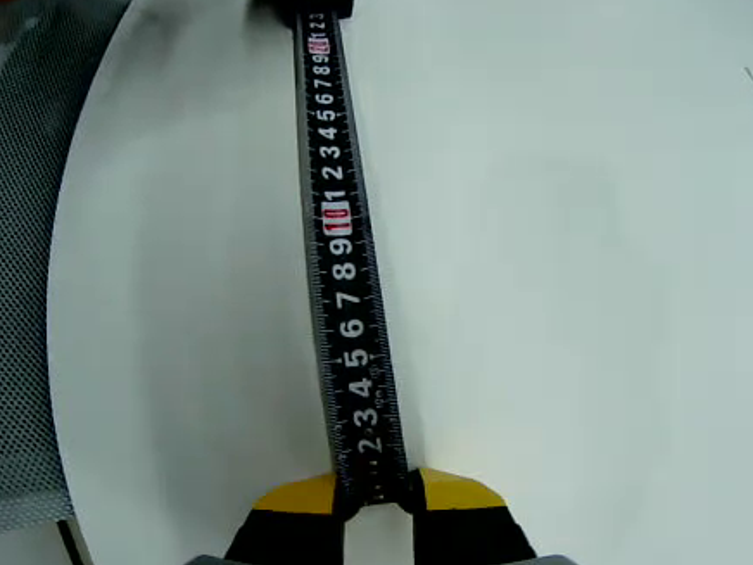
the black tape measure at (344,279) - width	0.023 m.
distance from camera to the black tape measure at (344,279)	0.123 m.
